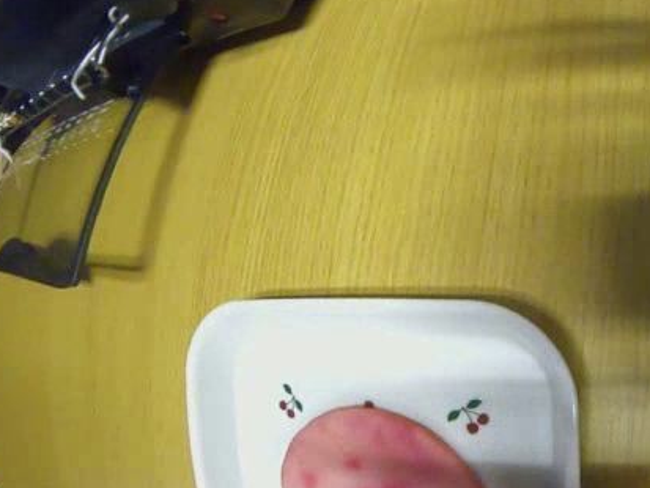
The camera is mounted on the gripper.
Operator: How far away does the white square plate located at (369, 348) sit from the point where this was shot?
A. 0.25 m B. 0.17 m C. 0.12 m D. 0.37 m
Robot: B.
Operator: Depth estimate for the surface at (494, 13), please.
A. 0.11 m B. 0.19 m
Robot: B.
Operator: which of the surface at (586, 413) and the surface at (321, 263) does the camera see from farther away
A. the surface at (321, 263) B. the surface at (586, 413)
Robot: A.
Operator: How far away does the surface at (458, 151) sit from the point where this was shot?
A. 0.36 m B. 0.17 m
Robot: B.
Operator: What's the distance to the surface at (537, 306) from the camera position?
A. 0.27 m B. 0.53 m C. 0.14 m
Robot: C.
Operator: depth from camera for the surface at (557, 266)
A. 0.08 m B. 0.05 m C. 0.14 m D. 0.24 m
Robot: C.
